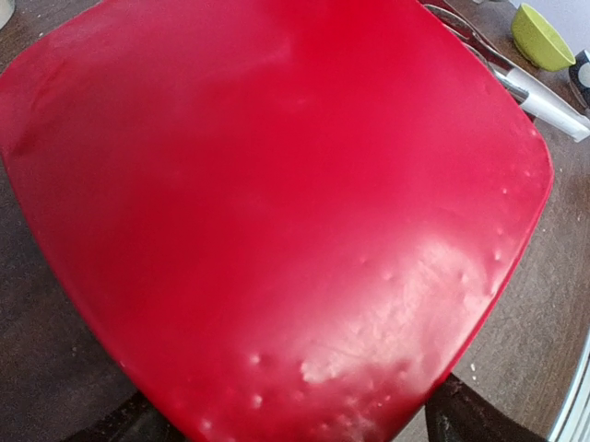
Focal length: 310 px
I need to know which is nearer the camera, the spot at pixel (x=414, y=33) or the spot at pixel (x=144, y=17). -> It's the spot at pixel (x=144, y=17).
I need to know which is nearer the camera, the spot at pixel (x=459, y=156) or the spot at pixel (x=187, y=296). -> It's the spot at pixel (x=187, y=296).
How far from the camera would you say the spot at pixel (x=410, y=188) is? -> Approximately 8.3 cm.
